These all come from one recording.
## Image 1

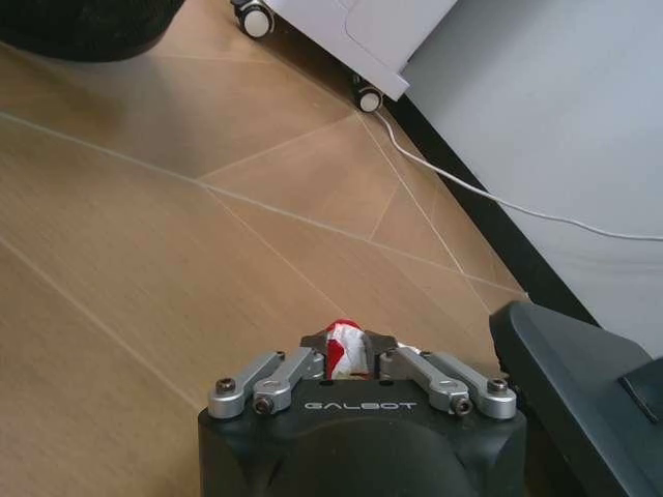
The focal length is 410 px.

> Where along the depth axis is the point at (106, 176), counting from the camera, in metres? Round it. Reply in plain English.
Approximately 0.25 metres.
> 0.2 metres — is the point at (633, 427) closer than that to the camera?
Nope.
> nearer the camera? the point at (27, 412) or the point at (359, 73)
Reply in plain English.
It's the point at (27, 412).
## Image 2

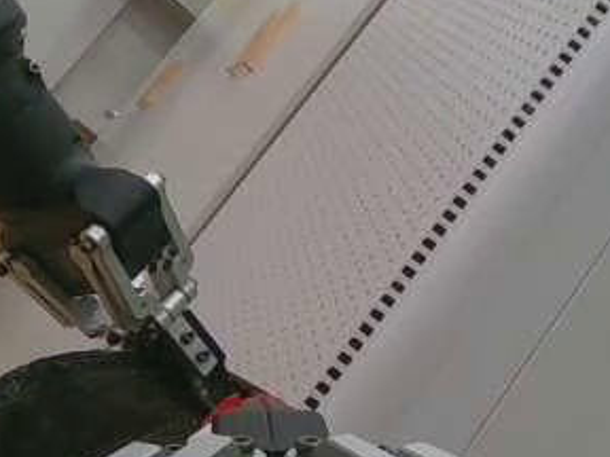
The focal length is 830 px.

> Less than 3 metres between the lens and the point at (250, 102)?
Yep.
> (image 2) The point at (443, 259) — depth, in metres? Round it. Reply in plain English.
Depth: 0.64 metres.
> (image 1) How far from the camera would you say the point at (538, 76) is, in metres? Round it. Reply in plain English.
Close to 0.80 metres.
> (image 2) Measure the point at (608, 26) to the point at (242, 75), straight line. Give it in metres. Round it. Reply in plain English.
0.95 metres
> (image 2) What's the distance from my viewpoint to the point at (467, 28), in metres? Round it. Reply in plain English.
It's roughly 0.89 metres from the lens.
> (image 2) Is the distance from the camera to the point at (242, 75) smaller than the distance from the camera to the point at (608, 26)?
Nope.
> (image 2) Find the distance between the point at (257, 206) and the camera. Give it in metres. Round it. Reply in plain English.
The camera is 1.02 metres from the point at (257, 206).
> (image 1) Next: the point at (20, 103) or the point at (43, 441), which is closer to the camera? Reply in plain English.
It's the point at (43, 441).
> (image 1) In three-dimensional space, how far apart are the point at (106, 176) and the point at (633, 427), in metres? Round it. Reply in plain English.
0.40 metres or so.
